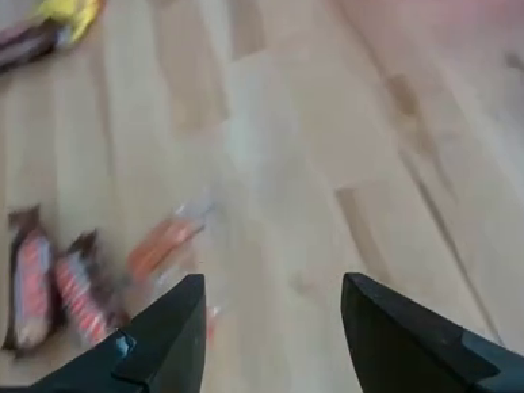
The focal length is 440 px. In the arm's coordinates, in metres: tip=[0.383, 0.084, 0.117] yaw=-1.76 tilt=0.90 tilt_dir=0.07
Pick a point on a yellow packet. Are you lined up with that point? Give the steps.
Yellow packet: at (73, 6)
Going straight down, the gripper lands at: (344, 377)
Error right in the image ≈ -0.200 m
Error up in the image ≈ 0.316 m
Image right, in the arm's axes = (cos(yaw), sin(yaw)) = (cos(-1.76), sin(-1.76)) = (-0.188, -0.982)
Image up, in the arm's axes = (-sin(yaw), cos(yaw)) = (0.982, -0.188)
Move = error right * image right + error up * image up = -0.200 * (-0.188, -0.982) + 0.316 * (0.982, -0.188) = (0.348, 0.137) m
Target = tip + move = (0.383, 0.084) + (0.348, 0.137) = (0.731, 0.221) m
Length of the move = sqrt(0.348^2 + 0.137^2) = 0.374 m
Lined up (within 0.02 m)? 0.374 >= 0.02, so no
